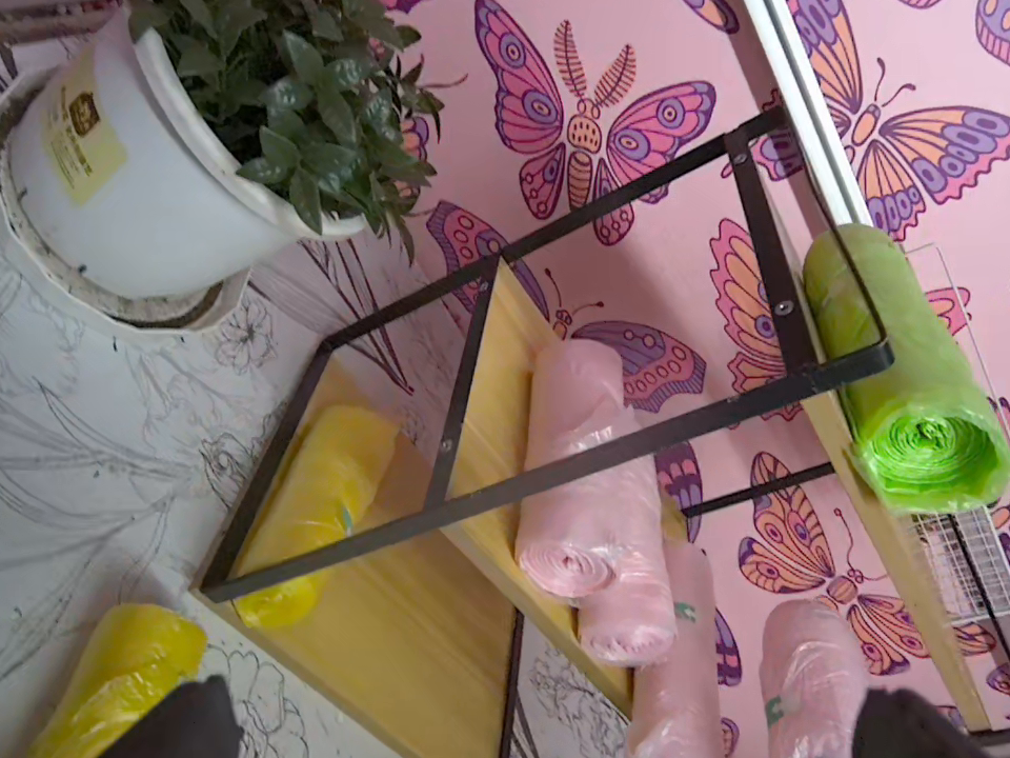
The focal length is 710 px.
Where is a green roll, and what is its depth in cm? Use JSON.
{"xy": [932, 449], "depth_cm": 28.5}
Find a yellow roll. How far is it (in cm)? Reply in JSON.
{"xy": [146, 650], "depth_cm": 31.2}
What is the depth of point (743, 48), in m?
0.63
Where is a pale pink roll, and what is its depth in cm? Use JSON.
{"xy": [672, 738], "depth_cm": 36.5}
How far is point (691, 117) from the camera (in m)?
0.66
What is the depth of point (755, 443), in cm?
80.0
